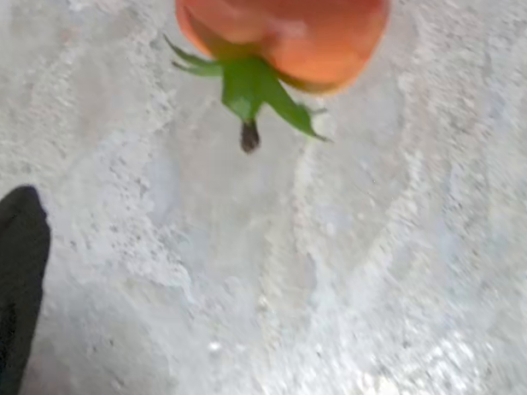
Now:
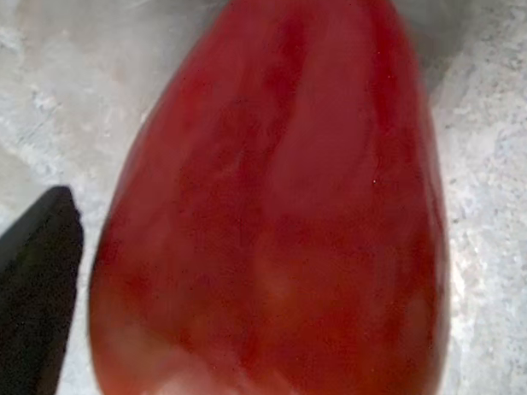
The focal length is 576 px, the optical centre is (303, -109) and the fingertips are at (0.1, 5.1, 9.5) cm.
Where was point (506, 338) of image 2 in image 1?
[436, 90]
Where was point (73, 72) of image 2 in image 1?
out of view
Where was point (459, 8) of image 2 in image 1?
out of view
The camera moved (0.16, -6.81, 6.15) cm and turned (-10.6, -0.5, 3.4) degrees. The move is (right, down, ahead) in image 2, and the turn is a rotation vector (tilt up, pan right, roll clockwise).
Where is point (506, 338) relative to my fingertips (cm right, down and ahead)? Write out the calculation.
Match in image 1: (436, 90)
Lens distortion: small
Without the rotation = (436, 90) rotated by (10.6, 0.5, -3.4) degrees = (443, -31)
Disparity in y = -31 − 338 = -369 px
Pixels from centre = -31 − (-109) = 78 px
Depth = (focal length × move down − pixels from centre × move ahead) ÷ disparity = (576 × (-6.81) − 78 × 6.15) ÷ (-369) = (-3922.56 − 479.7) ÷ (-369) = -4402.26 ÷ (-369) = 11.9 cm
Right of the camera ≈ 4.2 cm
Down from the camera ≈ 8.6 cm
From the fingertips = (right, down, depth) − fingertips = (4.2, 8.6, 11.9) − (0.1, 5.1, 9.5) = (4.1, 3.5, 2.4) cm
If I closed now, would that point be between the fingertips? no
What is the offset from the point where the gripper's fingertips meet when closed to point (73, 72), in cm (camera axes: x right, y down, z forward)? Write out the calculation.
Match in image 1: out of view, so can't triangulate
Depth by eye ≈ 12.8 cm
Right of the camera ≈ -5.1 cm
Down from the camera ≈ 3.8 cm
From the fingertips = (right, down, depth) − fingertips = (-5.1, 3.8, 12.8) − (0.1, 5.1, 9.5) = (-5.2, -1.3, 3.3) cm
If I closed now, would that point be between the fingertips? no
